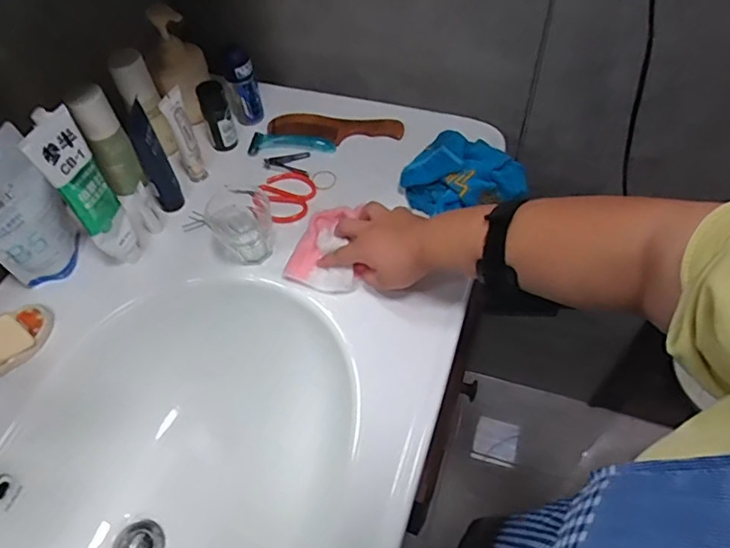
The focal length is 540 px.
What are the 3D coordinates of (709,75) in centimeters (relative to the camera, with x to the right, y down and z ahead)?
(41.1, -23.7, 66.2)

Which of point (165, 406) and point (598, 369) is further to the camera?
point (598, 369)

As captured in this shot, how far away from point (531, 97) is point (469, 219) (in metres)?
0.360

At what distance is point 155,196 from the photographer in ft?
2.145

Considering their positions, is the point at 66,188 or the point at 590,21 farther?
the point at 590,21

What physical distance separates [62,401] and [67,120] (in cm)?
32.5

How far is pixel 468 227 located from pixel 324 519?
458mm

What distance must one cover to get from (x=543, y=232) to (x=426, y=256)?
119mm

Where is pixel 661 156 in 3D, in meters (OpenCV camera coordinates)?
(0.409, -0.163, 0.763)

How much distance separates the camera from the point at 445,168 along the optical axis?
0.613m

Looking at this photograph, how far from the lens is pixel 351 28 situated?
2.441 ft

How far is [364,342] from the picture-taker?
60.5 cm

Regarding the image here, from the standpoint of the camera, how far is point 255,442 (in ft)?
2.328

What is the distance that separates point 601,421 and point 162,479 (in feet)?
3.483

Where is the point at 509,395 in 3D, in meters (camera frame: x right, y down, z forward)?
(0.363, 0.306, 1.377)

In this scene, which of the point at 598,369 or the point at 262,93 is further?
the point at 598,369

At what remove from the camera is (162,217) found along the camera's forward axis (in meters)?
0.659

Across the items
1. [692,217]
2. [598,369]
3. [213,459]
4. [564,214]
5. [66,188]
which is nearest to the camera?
[692,217]

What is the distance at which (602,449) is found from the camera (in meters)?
1.313

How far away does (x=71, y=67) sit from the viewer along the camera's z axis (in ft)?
2.078

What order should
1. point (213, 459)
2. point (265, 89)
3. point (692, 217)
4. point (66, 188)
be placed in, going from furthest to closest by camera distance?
point (265, 89), point (213, 459), point (66, 188), point (692, 217)

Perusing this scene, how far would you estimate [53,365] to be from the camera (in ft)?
2.012

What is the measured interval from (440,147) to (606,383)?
2.984ft
